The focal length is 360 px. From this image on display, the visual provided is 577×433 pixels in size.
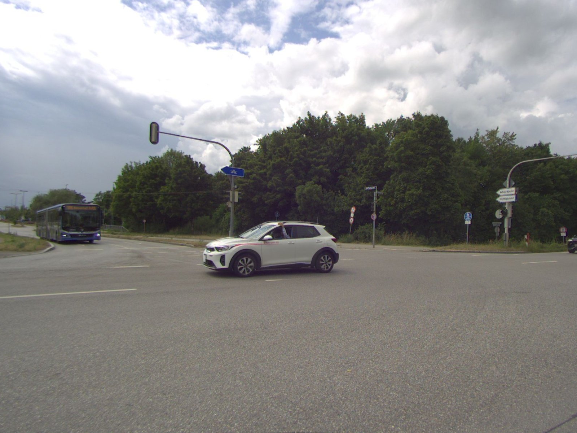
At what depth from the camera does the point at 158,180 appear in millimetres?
65283

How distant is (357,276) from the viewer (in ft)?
30.9

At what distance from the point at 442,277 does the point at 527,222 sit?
1681 inches

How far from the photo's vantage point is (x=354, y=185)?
39.0m

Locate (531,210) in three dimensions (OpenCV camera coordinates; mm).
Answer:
(31567, -760, 45159)

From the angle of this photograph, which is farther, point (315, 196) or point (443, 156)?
point (315, 196)

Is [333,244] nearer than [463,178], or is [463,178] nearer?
[333,244]

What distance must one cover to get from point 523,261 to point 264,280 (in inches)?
446

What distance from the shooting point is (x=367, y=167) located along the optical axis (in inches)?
1481

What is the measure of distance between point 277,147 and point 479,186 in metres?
27.4

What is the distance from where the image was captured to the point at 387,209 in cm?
3190

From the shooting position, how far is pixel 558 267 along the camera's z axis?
11.7m

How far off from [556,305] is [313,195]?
30.0m

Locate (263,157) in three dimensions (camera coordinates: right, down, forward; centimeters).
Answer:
(-301, -701, 4385)

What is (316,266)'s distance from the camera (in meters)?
11.3

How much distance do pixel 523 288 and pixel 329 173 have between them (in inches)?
1434

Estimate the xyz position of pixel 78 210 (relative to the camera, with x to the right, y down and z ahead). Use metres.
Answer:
(-15.51, -0.43, 26.79)

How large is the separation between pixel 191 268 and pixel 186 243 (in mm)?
12885

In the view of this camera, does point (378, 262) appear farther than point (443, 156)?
No

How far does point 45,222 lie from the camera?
3325 cm

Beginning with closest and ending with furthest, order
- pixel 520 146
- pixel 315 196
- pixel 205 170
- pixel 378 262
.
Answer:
pixel 378 262
pixel 315 196
pixel 520 146
pixel 205 170

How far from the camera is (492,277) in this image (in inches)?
377

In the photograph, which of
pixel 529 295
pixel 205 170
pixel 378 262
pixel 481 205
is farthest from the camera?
pixel 205 170
